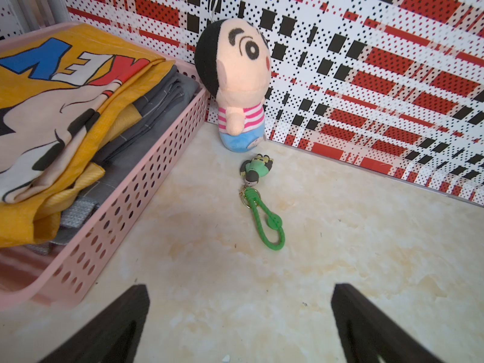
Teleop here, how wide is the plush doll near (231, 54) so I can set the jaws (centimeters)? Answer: about 8.5 centimeters
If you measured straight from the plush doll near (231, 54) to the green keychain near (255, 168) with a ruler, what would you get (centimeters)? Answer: about 14.9 centimeters
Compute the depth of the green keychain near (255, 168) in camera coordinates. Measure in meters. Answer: about 0.319 meters
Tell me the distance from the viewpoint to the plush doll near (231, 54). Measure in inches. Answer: about 9.5 inches
